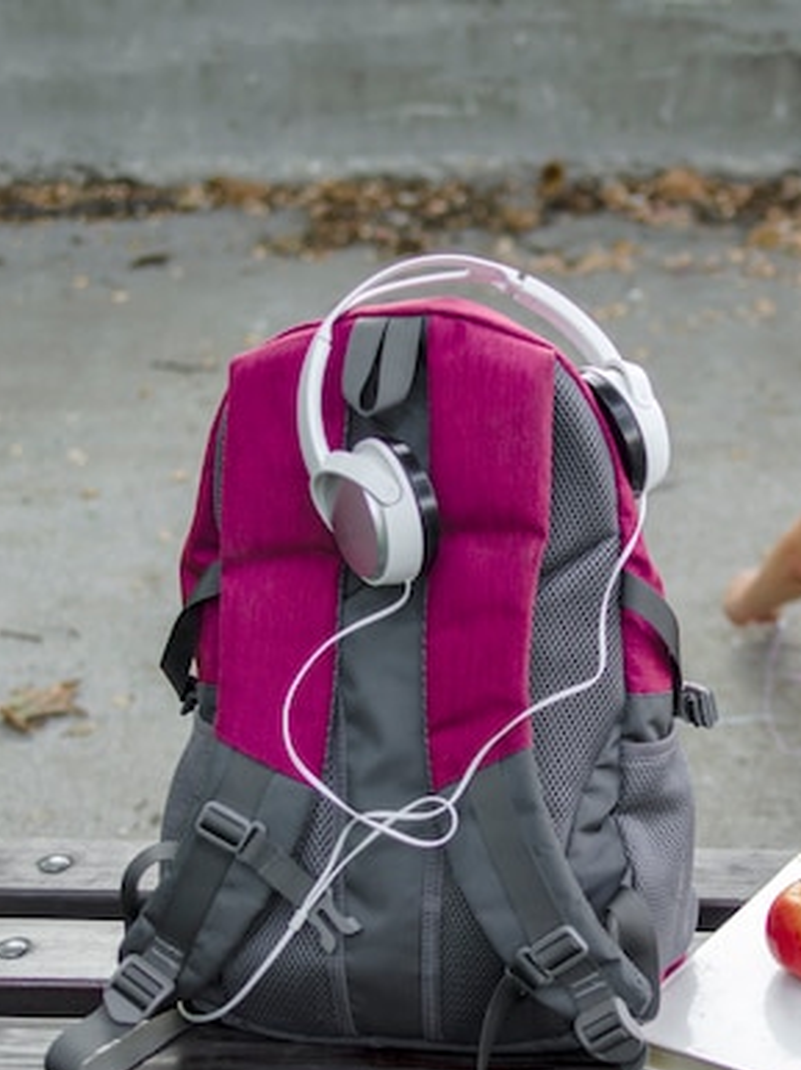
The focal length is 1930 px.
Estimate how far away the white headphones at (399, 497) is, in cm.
163.9
